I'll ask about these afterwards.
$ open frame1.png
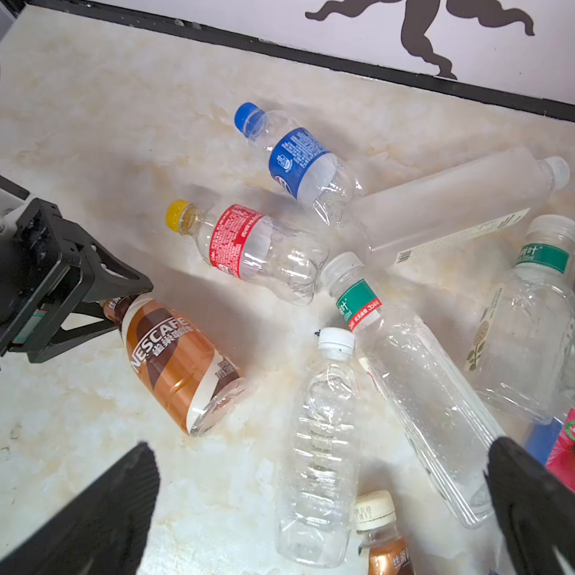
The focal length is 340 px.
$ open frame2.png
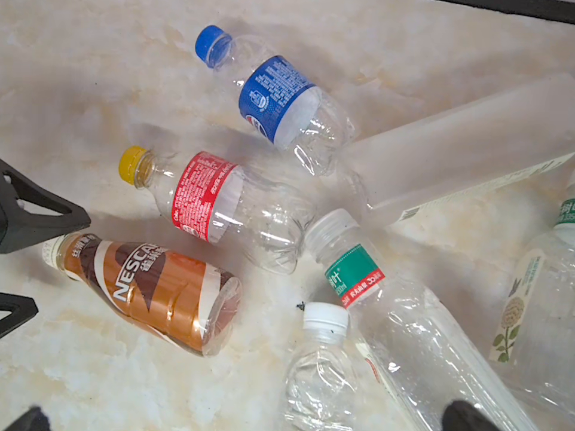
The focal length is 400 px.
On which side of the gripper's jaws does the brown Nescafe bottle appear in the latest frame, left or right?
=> left
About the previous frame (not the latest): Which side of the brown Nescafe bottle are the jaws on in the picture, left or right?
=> right
